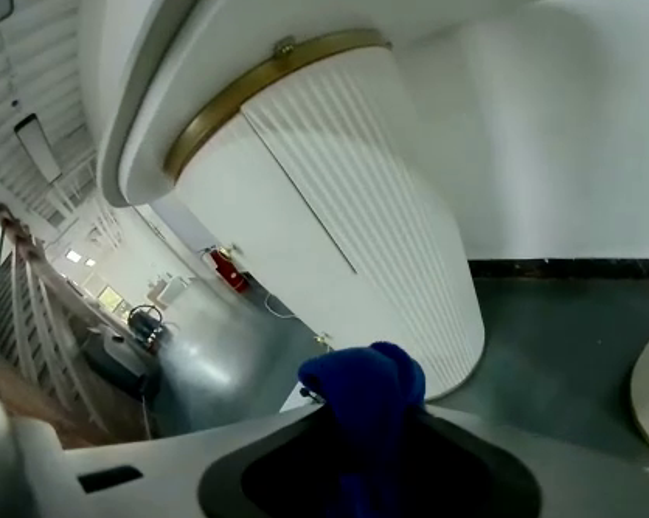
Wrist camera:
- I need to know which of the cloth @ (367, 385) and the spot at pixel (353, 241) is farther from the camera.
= spot at pixel (353, 241)
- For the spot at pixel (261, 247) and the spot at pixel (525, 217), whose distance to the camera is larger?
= spot at pixel (525, 217)
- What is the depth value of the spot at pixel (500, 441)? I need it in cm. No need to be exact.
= 5
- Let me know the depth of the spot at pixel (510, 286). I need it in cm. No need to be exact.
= 61
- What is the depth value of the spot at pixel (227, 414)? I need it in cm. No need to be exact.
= 96
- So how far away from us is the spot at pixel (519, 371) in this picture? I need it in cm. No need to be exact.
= 42
